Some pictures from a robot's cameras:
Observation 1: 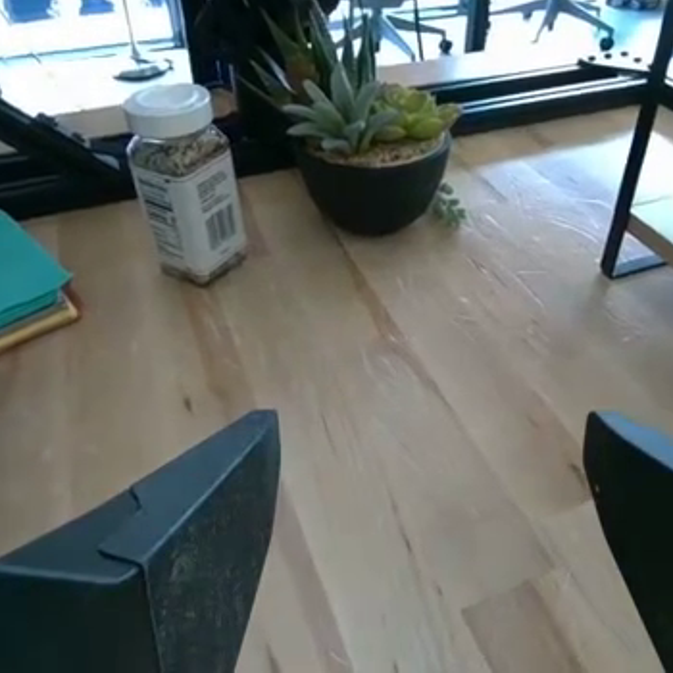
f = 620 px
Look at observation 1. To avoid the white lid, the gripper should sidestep right.
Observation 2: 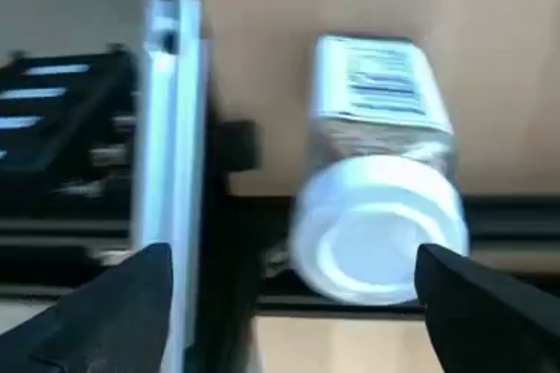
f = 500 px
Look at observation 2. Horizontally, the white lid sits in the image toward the right.
